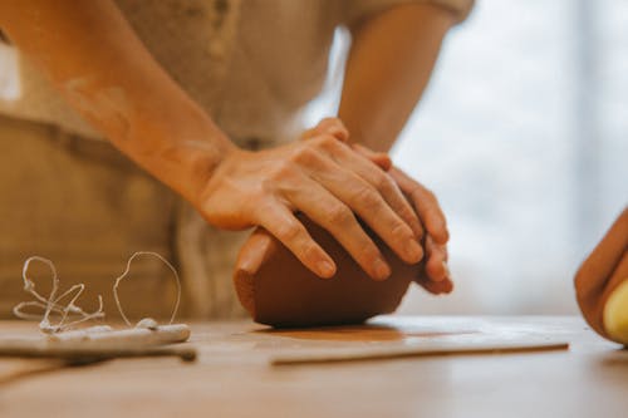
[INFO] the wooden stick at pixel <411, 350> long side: 19.8 centimeters
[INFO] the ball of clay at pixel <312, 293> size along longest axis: 14.3 centimeters
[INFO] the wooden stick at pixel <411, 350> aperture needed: 0.7 centimeters
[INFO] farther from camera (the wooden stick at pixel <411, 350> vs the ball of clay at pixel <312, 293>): The ball of clay
